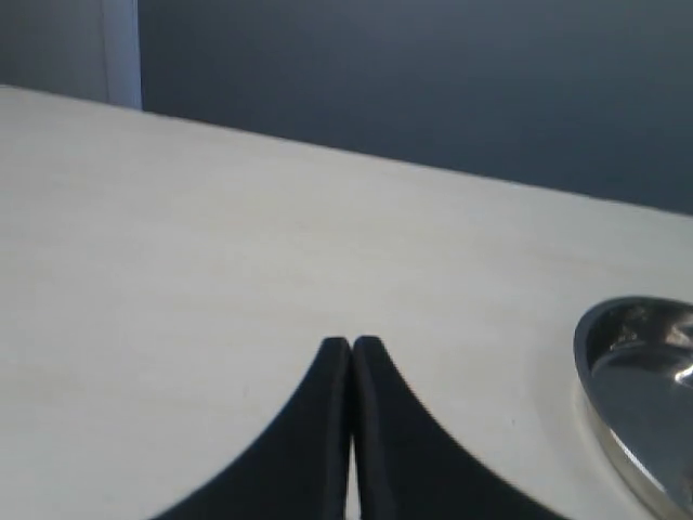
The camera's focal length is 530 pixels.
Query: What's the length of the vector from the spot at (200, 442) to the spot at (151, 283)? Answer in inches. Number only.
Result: 5.9
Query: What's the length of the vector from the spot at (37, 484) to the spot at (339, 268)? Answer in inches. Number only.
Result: 10.6
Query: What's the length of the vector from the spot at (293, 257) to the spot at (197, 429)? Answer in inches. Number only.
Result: 7.6
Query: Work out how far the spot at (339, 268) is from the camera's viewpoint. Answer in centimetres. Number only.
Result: 47.3
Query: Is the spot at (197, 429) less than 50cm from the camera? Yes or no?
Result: Yes.
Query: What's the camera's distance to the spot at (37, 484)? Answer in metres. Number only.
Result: 0.268
